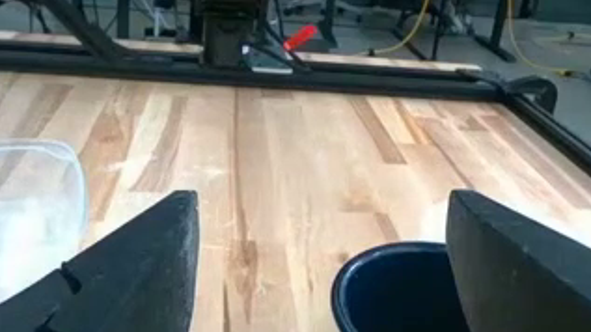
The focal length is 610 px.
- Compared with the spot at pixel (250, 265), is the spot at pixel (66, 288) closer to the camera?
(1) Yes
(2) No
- (1) Yes
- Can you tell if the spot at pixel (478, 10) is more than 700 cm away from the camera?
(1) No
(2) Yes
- (1) No
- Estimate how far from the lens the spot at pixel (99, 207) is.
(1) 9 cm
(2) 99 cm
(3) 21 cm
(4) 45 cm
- (4) 45 cm
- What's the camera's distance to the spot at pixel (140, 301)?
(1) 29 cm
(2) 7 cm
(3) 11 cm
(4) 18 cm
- (2) 7 cm
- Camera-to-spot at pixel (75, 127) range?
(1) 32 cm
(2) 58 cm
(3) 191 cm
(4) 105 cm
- (2) 58 cm
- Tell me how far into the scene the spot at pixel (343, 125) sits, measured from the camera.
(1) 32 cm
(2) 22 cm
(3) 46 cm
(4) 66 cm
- (4) 66 cm
